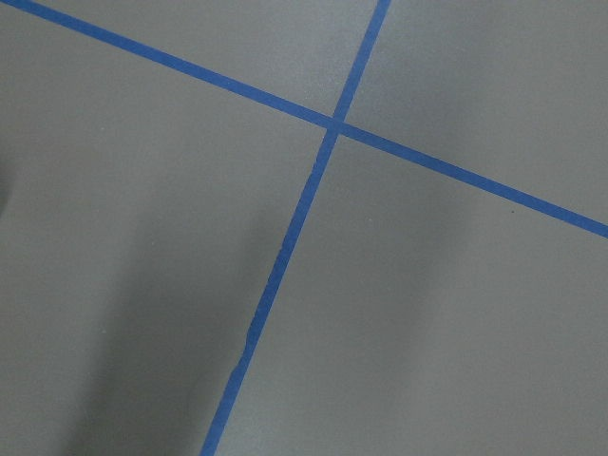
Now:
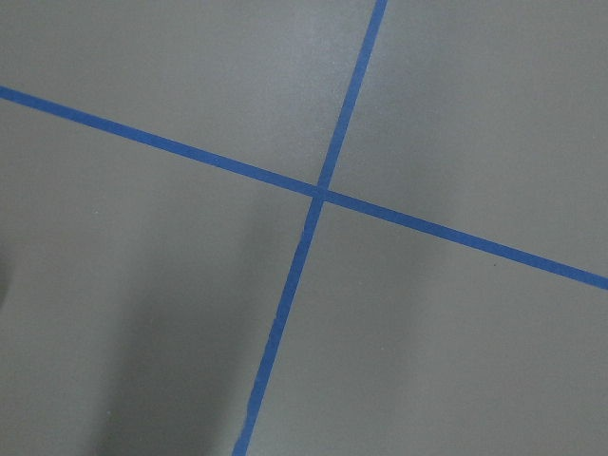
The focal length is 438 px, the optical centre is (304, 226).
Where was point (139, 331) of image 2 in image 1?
[140, 252]
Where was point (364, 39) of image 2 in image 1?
out of view
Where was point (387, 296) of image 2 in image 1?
[397, 236]
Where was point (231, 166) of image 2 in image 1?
[244, 91]
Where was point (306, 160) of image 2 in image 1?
[322, 90]
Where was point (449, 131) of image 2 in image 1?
[475, 70]
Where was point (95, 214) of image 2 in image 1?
[101, 130]
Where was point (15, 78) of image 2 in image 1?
out of view
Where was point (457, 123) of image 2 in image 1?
[483, 63]
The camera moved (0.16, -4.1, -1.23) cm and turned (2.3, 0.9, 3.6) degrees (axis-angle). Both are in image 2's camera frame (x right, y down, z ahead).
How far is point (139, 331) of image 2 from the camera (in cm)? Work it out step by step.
In image 1: (140, 252)
Lens distortion: small
Corrected for the turn = (140, 252) rotated by (-2.3, -0.9, -3.6) degrees = (134, 280)
Parallax in y = 280 − 331 = -51 px
Pixels from centre = 280 − 226 = 54 px
Depth = (focal length × move down − pixels from centre × move ahead) ÷ parallax = (438 × (-4.1) − 54 × (-1.23)) ÷ (-51) = (-1795.8 − (-66.42)) ÷ (-51) = -1729.38 ÷ (-51) = 33.9 cm
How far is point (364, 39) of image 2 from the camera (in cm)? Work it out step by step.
In image 1: out of view, so can't triangulate
Estimated depth ≈ 40.1 cm
